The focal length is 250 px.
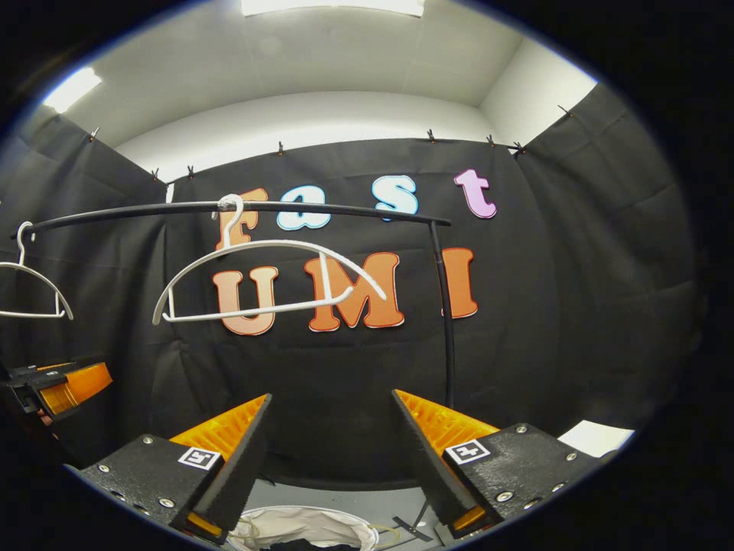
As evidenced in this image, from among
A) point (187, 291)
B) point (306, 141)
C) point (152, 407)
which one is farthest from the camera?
point (306, 141)

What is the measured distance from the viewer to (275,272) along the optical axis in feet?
3.13

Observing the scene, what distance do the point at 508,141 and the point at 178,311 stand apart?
2871 millimetres

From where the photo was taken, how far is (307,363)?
32.96 inches

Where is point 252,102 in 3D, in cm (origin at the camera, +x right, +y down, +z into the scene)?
(-94.1, -182.8, 152.5)

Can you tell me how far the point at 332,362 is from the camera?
0.84 m

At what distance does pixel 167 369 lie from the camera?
0.74 metres

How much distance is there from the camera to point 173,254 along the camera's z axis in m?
0.97

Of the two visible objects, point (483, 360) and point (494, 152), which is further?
point (494, 152)

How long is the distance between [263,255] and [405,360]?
75.6cm

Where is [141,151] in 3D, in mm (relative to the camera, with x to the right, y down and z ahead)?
(-2159, -1481, 1338)

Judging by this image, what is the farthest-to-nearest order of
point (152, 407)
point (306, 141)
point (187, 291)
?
point (306, 141) > point (187, 291) > point (152, 407)

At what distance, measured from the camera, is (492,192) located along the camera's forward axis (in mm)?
996

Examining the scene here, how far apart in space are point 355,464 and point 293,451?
0.889 feet

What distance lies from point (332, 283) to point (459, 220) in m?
0.61

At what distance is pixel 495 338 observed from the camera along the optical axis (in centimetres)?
85.6

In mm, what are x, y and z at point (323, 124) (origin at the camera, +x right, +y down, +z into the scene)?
(-268, -1276, 1477)

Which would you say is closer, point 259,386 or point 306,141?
point 259,386

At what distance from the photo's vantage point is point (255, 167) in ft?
3.66

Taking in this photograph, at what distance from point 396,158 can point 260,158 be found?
2.432 feet

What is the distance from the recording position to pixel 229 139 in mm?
1362

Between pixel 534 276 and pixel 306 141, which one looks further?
pixel 306 141

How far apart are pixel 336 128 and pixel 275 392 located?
1.89 metres
